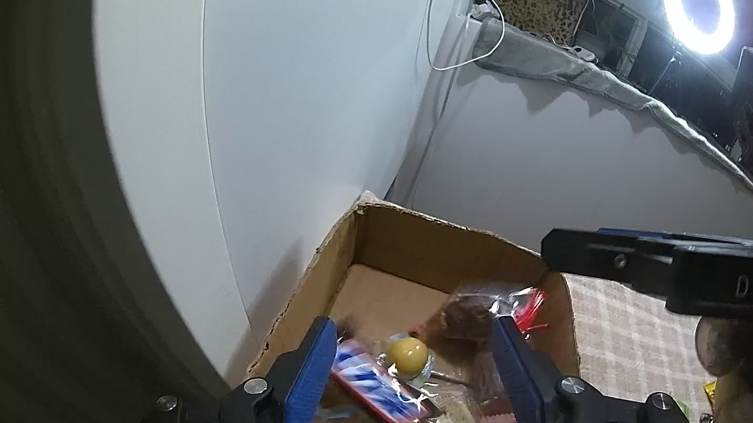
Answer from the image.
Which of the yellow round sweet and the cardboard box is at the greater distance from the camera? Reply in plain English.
The cardboard box sits farther back.

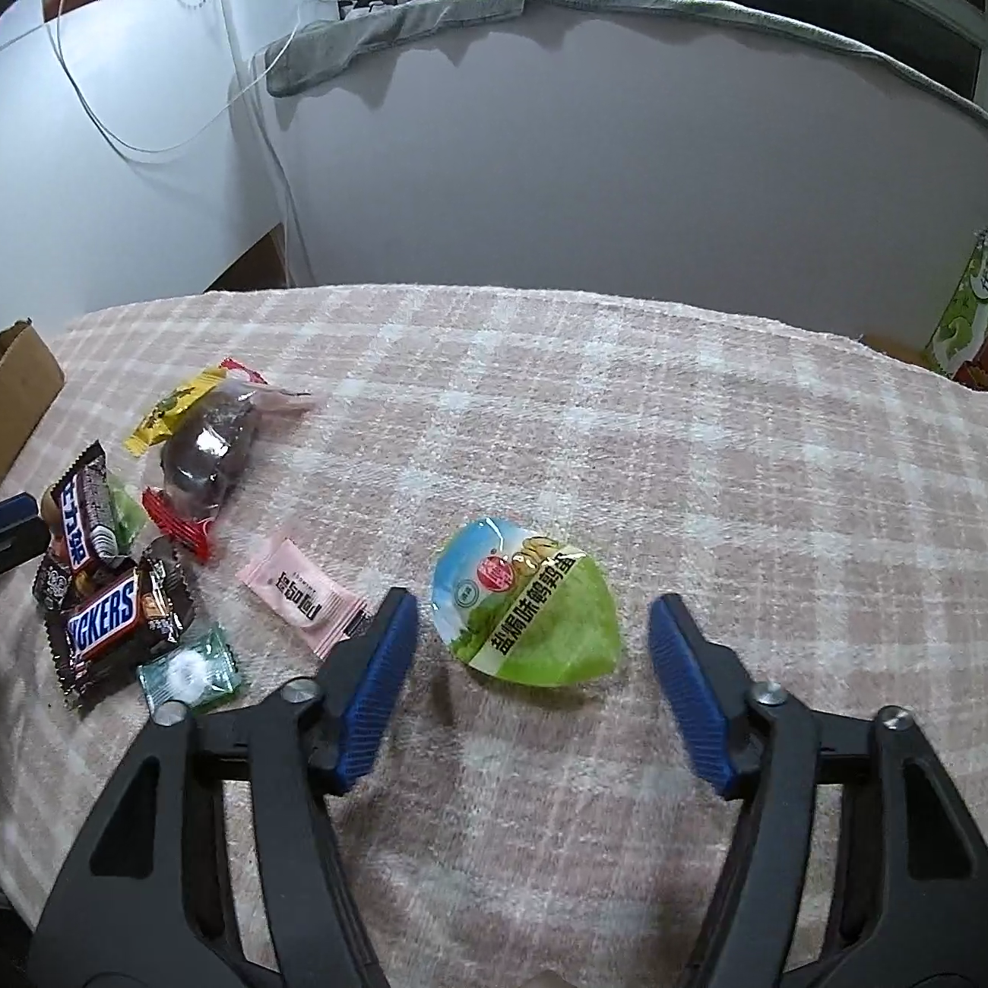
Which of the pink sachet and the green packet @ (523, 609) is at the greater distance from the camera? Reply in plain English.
The pink sachet sits farther back.

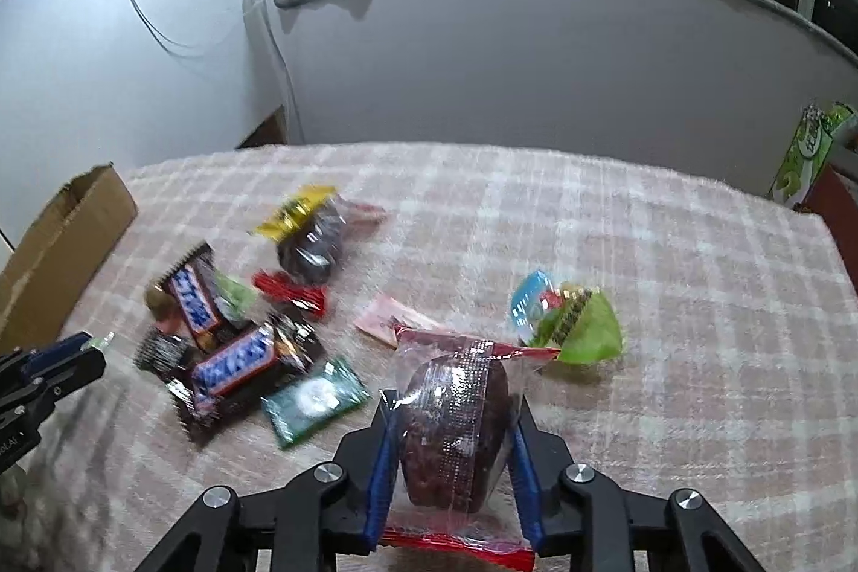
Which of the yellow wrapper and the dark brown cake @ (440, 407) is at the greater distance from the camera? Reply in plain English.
The yellow wrapper sits farther back.

